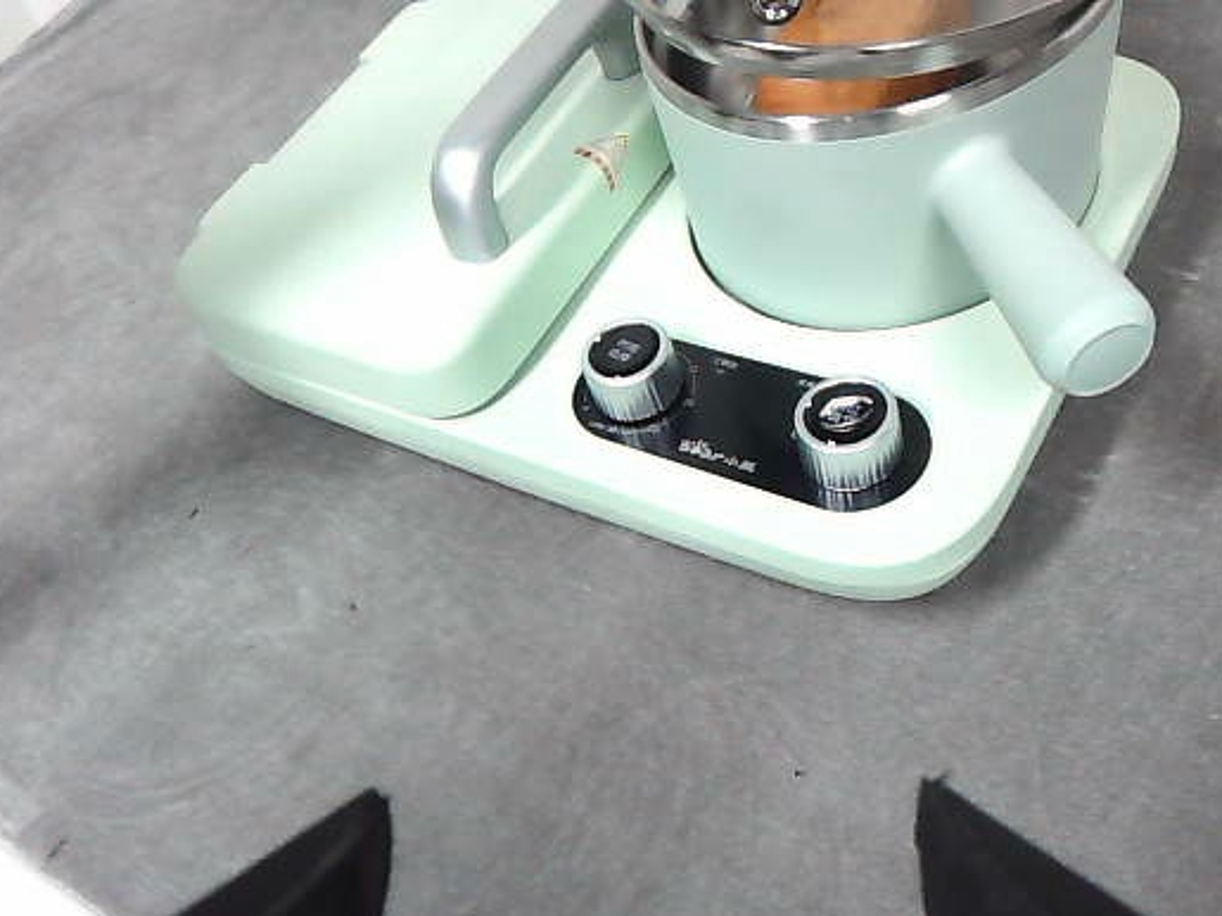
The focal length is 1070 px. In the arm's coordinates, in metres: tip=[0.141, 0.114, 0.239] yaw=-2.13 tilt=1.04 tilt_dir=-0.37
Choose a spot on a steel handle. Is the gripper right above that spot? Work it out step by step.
Steel handle: pixel (463, 183)
Where the gripper would land: below the picture
Offset right in the picture ≈ -0.095 m
Offset up in the picture ≈ 0.282 m
Picture right, in the arm's axes = (cos(yaw), sin(yaw)) = (cos(-2.13), sin(-2.13)) = (-0.531, -0.848)
Picture up, in the arm's axes = (-sin(yaw), cos(yaw)) = (0.848, -0.531)
Move = offset right × picture right + offset up × picture up = -0.095 × (-0.531, -0.848) + 0.282 × (0.848, -0.531) = (0.290, -0.069) m
Target = tip + move = (0.141, 0.114) + (0.290, -0.069) = (0.431, 0.045) m
Distance to move = √(0.290² + (-0.069)²) = 0.298 m
Lined up (within 0.02 m)? 0.298 ≥ 0.02, so no
